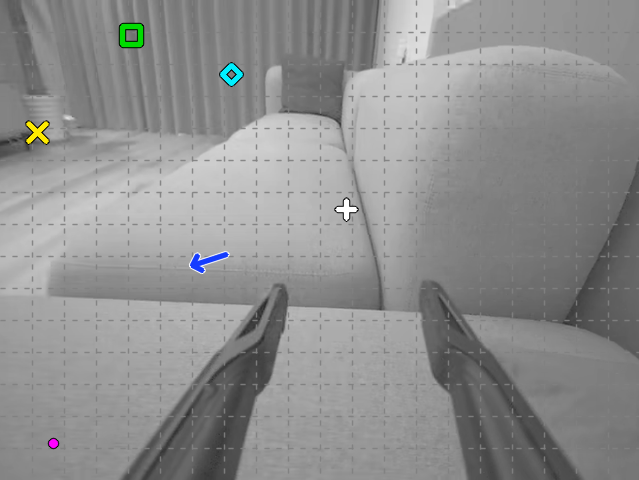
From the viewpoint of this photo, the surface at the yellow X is 282 centimeters away.
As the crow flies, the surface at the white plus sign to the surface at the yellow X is 319 centimeters.
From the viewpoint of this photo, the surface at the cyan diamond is 339 centimeters away.
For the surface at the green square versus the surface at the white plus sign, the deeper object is the surface at the green square.
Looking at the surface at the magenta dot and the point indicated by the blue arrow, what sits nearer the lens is the surface at the magenta dot.
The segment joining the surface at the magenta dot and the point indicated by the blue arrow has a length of 34 centimeters.
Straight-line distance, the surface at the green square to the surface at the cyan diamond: 93 centimeters.
